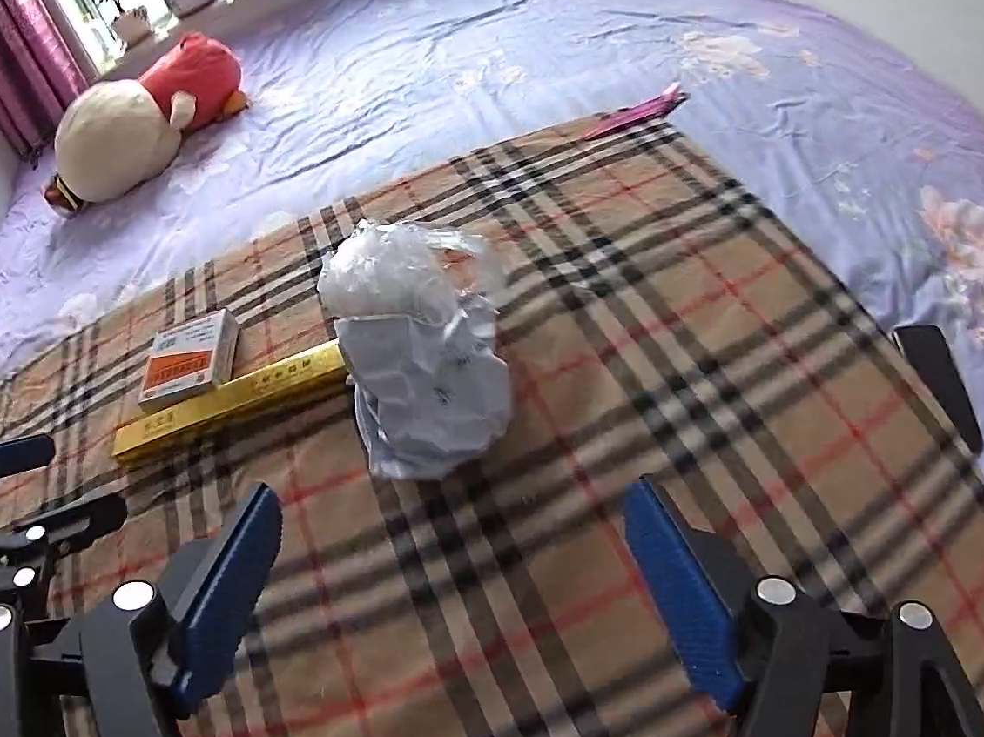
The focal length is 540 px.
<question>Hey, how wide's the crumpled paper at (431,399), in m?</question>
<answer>0.057 meters</answer>
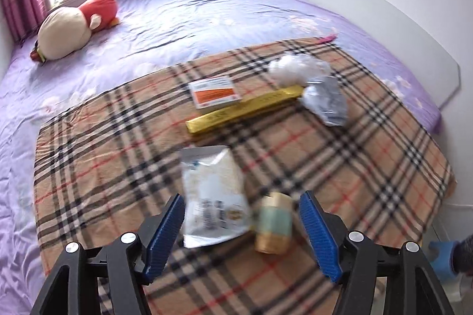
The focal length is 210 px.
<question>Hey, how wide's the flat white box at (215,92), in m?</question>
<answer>0.052 meters</answer>
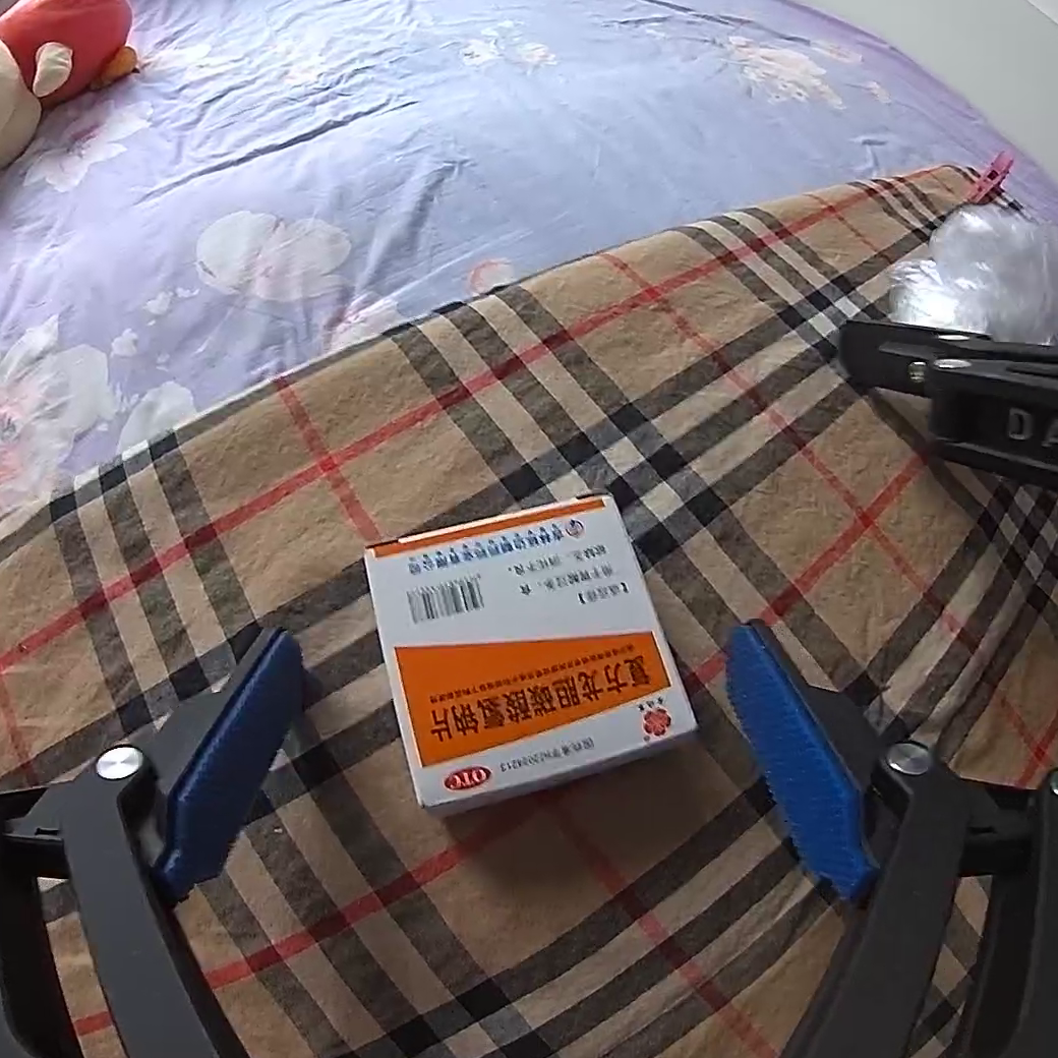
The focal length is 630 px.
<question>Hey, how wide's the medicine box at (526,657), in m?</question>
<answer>0.050 meters</answer>
